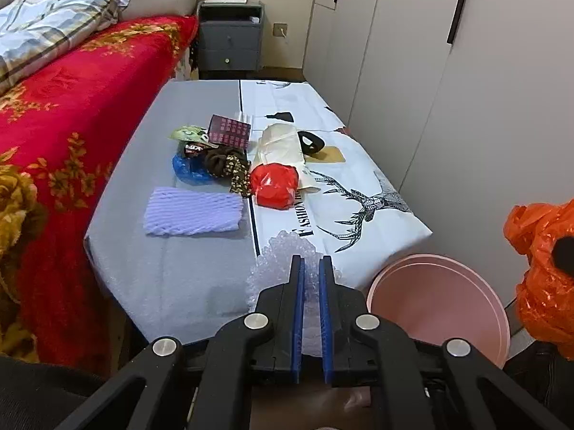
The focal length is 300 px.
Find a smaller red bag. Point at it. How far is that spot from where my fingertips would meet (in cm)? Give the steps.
Where the fingertips would meet: pixel (312, 267), depth ≈ 13.1 cm
Smaller red bag: pixel (273, 182), depth ≈ 43.6 cm
Ahead = object depth − fingertip depth = 43.6 − 13.1 = 30.5 cm
Right of the fingertips ≈ -5.9 cm
Down from the fingertips ≈ -4.8 cm
Straight-line distance = √(ahead² + right² + down²) = √(30.5² + (-5.9)² + (-4.8)²) = 31.4 cm
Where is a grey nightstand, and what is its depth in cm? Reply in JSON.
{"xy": [231, 28], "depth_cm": 126.4}
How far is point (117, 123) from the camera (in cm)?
46.5
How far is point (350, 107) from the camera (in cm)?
111.0
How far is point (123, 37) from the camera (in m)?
0.78
